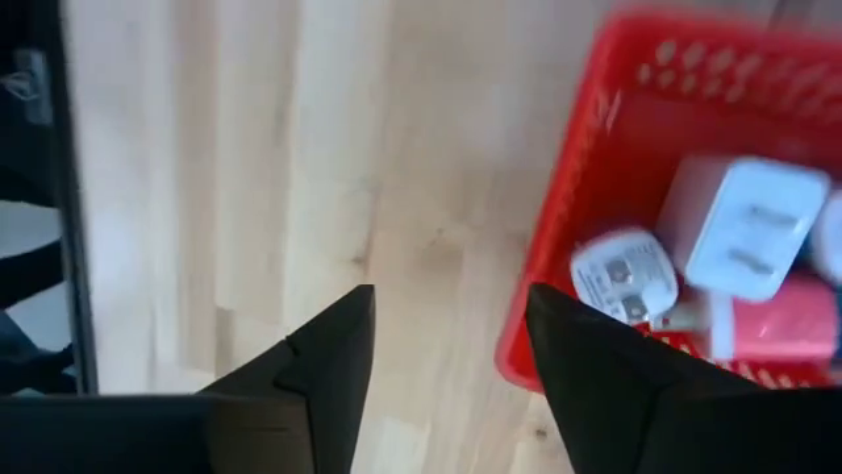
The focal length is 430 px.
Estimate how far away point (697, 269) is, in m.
0.121
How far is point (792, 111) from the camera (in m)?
0.137
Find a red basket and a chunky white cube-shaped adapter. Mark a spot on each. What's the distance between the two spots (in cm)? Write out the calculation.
Red basket: pixel (703, 86), depth ≈ 13.7 cm
Chunky white cube-shaped adapter: pixel (743, 202), depth ≈ 11.5 cm
Gap in the image plane ≈ 3.9 cm
Depth gap = 13.7 - 11.5 = 2.2 cm
Total distance = √(gap in the image plane² + depth gap²) = √(3.9² + 2.2²) = 4.5 cm
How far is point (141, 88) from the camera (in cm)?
22.6
